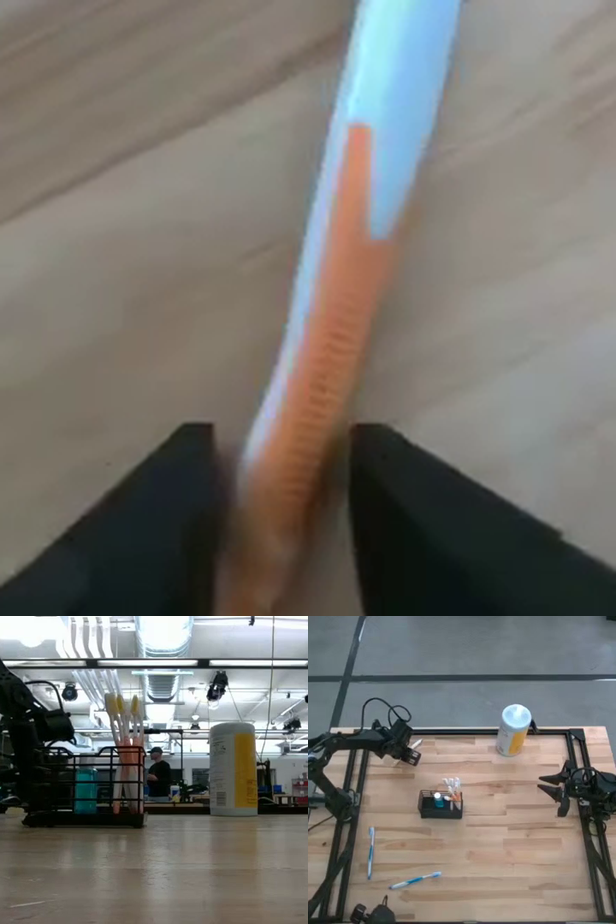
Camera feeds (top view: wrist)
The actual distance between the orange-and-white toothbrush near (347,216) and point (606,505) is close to five centimetres.
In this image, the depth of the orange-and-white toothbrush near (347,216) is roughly eleven centimetres.
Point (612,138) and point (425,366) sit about four centimetres from each other.
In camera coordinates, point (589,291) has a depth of eleven centimetres.
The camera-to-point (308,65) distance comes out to eleven centimetres.
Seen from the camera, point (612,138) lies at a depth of eleven centimetres.
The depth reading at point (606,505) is eleven centimetres.
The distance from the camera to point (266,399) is eleven centimetres.
